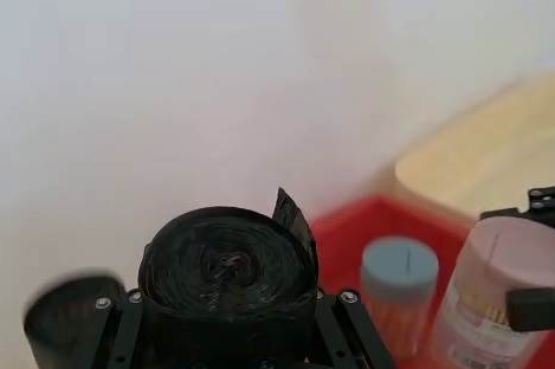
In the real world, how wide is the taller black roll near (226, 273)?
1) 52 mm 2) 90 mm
1)

